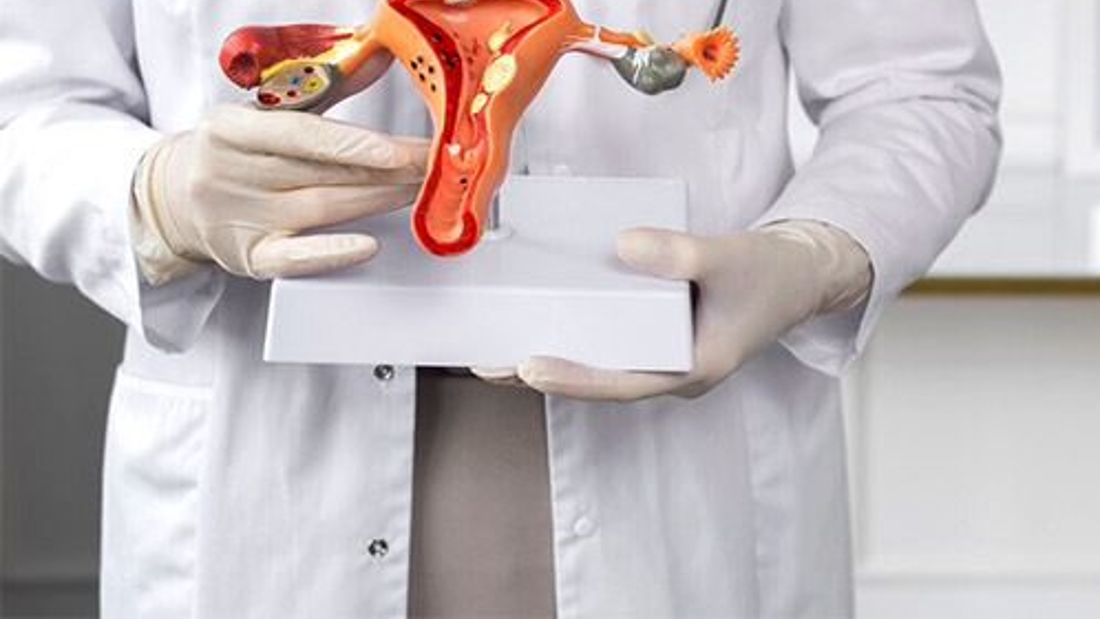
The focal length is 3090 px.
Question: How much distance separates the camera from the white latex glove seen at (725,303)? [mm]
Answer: 1385 mm

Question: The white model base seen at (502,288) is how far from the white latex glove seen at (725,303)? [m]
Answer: 0.103 m

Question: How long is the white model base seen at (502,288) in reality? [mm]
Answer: 182 mm

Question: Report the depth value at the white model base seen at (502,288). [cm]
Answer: 134.6 cm

